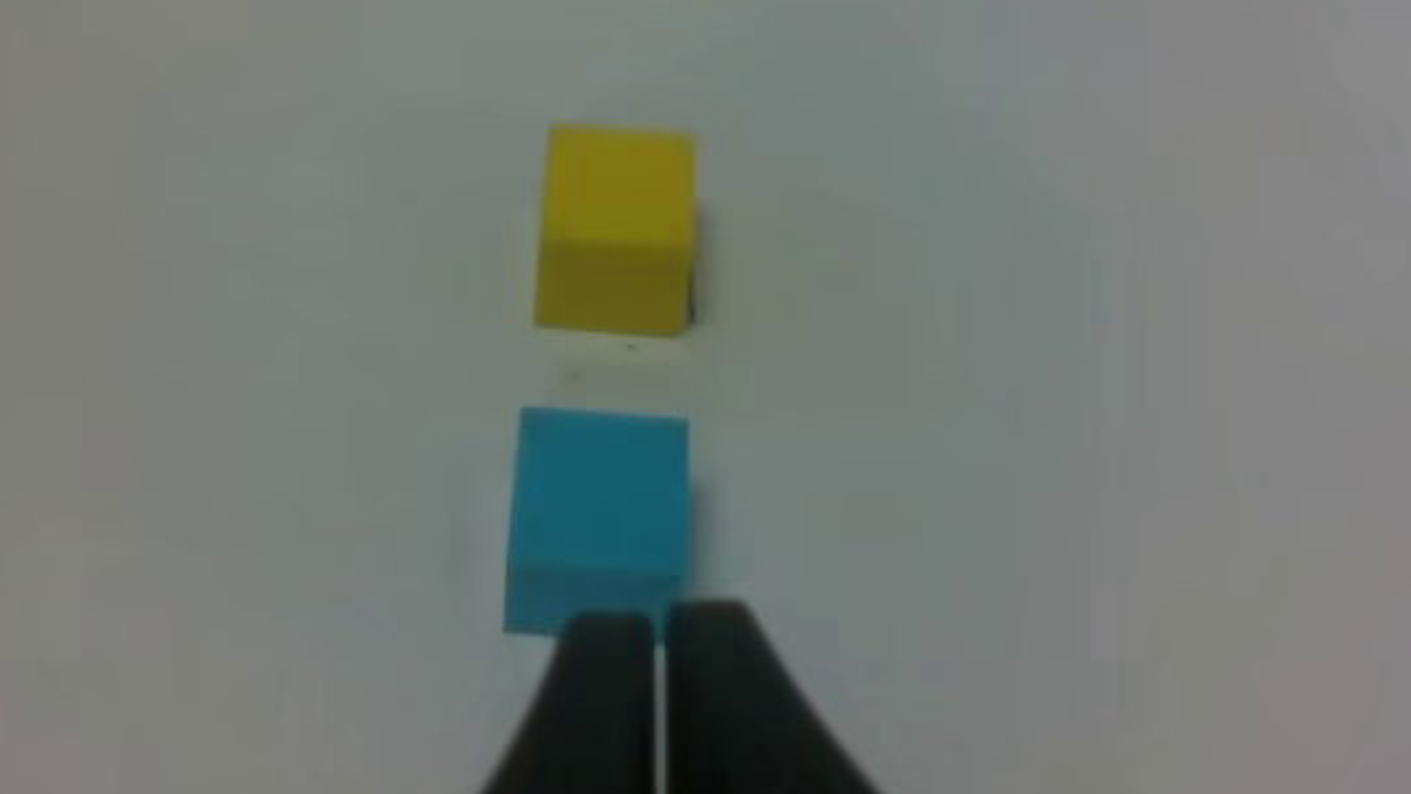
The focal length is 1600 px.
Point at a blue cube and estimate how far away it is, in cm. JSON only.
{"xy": [600, 516], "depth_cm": 35.5}
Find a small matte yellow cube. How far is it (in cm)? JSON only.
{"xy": [618, 240], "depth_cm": 40.2}
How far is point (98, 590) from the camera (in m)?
0.378
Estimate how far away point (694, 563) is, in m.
0.394
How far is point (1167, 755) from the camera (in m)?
0.373
